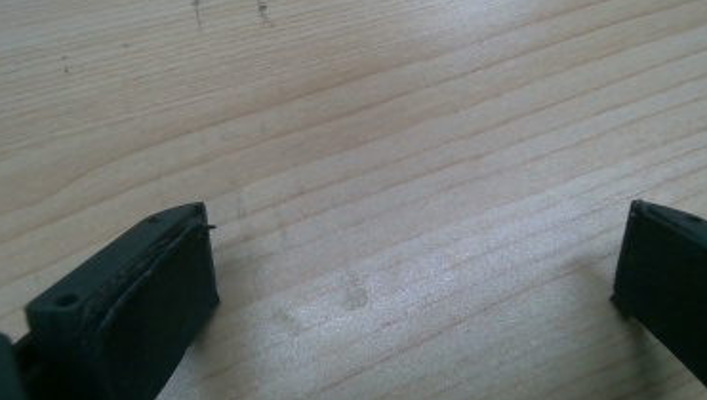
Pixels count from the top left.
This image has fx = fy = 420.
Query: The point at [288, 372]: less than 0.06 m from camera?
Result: No.
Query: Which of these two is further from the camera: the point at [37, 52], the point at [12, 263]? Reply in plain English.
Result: Probably the point at [37, 52].
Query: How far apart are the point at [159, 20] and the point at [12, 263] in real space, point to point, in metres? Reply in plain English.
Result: My estimate is 0.087 m.
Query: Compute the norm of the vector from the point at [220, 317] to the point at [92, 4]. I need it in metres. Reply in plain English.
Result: About 0.124 m.
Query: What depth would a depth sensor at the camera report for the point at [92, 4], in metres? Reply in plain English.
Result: It's roughly 0.147 m from the lens.
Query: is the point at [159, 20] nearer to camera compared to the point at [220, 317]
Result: No.
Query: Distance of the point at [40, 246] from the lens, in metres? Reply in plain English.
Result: About 0.108 m from the camera.
